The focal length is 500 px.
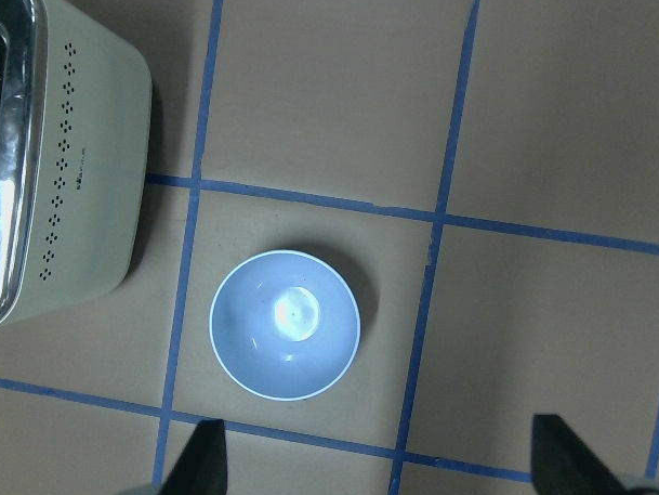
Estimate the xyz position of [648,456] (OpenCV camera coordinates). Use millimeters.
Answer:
(309, 202, 479)

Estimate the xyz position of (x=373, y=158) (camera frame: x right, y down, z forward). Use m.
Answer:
(0.043, -0.086, 0.483)

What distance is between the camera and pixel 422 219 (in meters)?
0.483

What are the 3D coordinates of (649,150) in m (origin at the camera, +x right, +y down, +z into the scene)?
(0.297, -0.090, 0.460)

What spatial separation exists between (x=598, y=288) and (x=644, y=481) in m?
0.195

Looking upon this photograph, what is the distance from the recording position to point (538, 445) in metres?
0.140

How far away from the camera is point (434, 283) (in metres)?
0.487

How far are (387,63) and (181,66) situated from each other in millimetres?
201

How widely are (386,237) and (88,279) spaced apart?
269 mm

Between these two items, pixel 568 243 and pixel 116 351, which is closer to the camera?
pixel 568 243

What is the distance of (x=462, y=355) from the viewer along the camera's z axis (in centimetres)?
48.9

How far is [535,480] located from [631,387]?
1.350 feet

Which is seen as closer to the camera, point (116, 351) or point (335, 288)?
point (335, 288)

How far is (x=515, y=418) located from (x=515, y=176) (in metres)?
0.235

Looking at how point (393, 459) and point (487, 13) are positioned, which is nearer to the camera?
point (487, 13)

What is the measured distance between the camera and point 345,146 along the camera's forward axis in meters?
0.485

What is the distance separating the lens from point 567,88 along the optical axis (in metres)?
0.463

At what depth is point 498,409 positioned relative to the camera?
1.605ft

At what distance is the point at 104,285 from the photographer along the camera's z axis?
0.461 metres

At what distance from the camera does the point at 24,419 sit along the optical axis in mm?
533

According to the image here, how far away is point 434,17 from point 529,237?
8.88 inches
